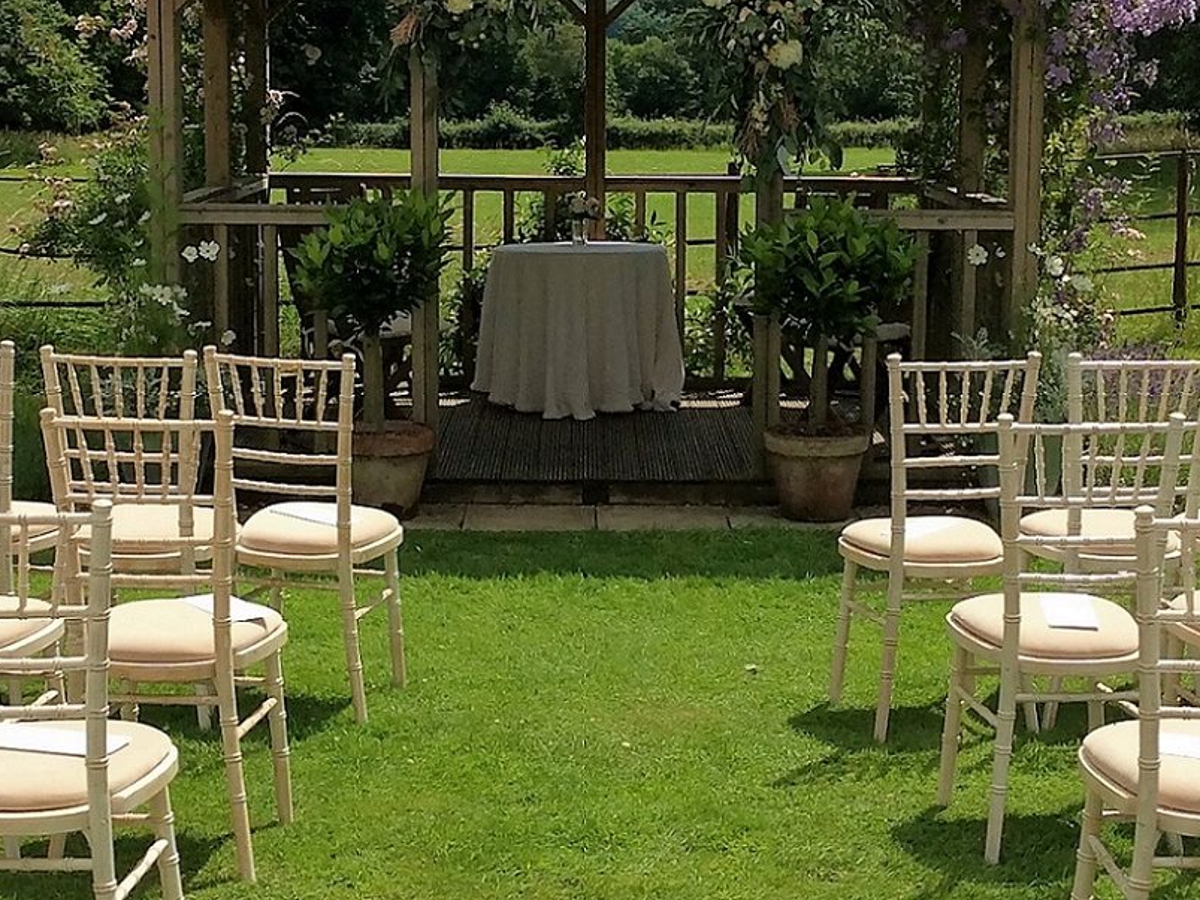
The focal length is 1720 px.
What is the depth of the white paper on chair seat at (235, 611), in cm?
466.4
